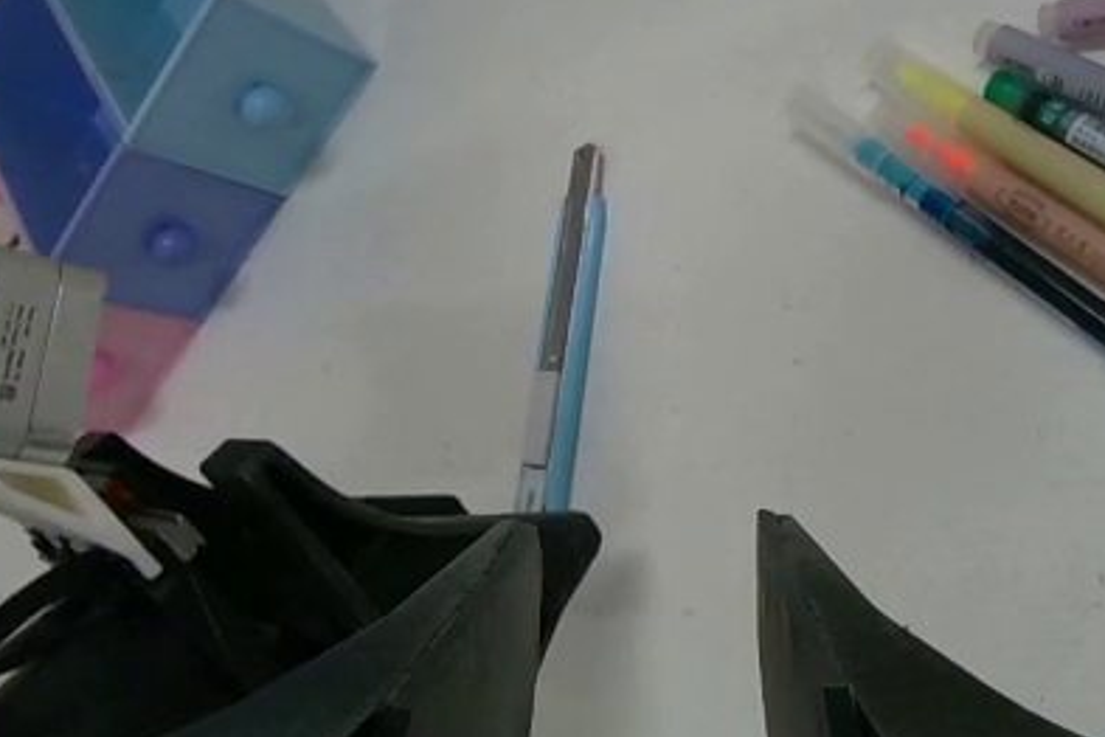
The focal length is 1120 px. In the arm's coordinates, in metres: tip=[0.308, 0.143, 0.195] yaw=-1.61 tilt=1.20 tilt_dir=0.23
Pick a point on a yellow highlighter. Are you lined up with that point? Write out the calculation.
Yellow highlighter: pixel (915, 82)
Spot straight below the gripper: (1041, 602)
Offset right in the picture: about -0.019 m
Offset up in the picture: about 0.147 m
Picture right, in the arm's axes = (cos(yaw), sin(yaw)) = (cos(-1.61), sin(-1.61)) = (-0.039, -0.999)
Picture up, in the arm's axes = (-sin(yaw), cos(yaw)) = (0.999, -0.039)
Move = offset right * picture right + offset up * picture up = -0.019 * (-0.039, -0.999) + 0.147 * (0.999, -0.039) = (0.148, 0.013) m
Goal = tip + move = (0.308, 0.143) + (0.148, 0.013) = (0.456, 0.156) m
Distance to move = sqrt(0.148^2 + 0.013^2) = 0.149 m
Lined up (within 0.02 m)? 0.149 >= 0.02, so no
